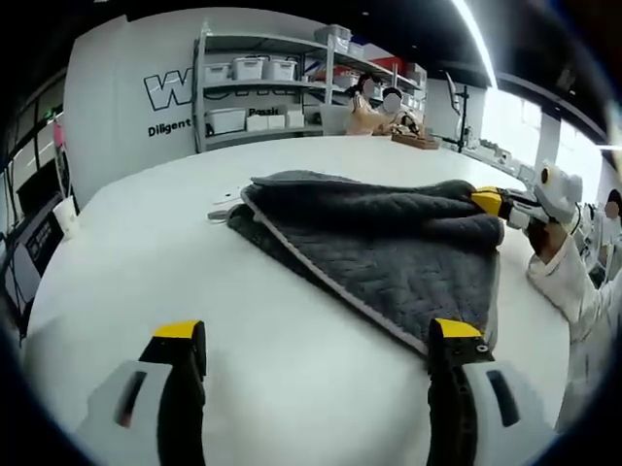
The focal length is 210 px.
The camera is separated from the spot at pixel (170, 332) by 79 mm.
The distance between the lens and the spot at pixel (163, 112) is 1538 mm.
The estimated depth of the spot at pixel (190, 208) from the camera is 311 mm.
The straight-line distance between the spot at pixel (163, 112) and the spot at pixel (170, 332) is 2607 mm.
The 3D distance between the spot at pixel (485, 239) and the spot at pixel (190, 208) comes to 443 mm.
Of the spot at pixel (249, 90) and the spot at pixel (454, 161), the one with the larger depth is the spot at pixel (249, 90).
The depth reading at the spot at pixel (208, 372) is 105 mm.
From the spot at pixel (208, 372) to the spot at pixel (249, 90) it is 2851 mm.
